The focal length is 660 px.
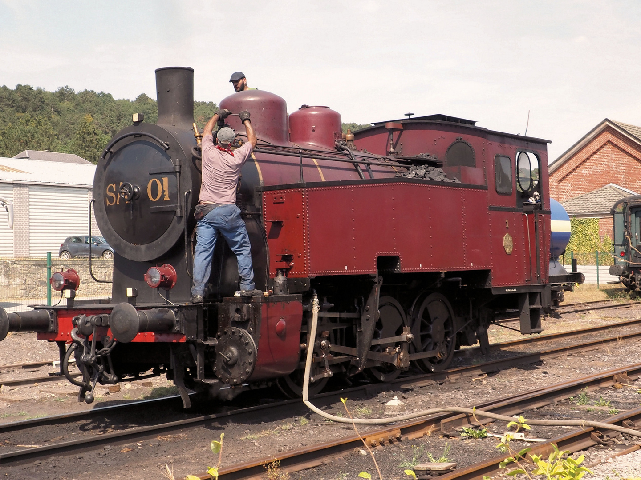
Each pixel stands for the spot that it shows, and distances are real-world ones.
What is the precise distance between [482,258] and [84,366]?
16.1 feet

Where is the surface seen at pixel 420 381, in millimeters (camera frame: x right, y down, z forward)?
(1248, 1762, 8119)

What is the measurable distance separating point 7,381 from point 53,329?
10.9 ft

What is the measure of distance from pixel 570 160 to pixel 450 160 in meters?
28.2

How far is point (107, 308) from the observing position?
20.3 ft

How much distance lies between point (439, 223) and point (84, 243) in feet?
78.2

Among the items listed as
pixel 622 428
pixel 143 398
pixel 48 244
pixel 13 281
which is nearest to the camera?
pixel 622 428

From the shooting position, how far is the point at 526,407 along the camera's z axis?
6.75 meters

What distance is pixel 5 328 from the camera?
6.08 meters

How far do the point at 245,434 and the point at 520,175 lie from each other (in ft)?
18.9

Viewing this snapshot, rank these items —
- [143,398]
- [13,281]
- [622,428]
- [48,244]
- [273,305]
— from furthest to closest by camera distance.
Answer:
[48,244], [13,281], [143,398], [273,305], [622,428]

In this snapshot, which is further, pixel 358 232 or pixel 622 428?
pixel 358 232

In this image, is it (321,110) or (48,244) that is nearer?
(321,110)

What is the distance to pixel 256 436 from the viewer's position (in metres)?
5.87

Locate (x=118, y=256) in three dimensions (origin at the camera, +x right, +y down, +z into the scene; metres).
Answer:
(-2.14, 0.17, 6.98)

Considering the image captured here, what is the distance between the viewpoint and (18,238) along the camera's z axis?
28.8m

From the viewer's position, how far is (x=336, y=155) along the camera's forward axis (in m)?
8.01

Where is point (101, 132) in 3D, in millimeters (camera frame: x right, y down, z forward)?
(-24865, -12228, 75232)

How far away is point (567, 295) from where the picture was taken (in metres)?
21.2

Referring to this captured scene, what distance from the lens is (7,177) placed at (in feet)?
94.2

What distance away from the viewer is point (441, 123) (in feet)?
28.9

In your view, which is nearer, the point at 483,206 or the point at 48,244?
the point at 483,206

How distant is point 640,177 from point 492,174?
25.6 metres
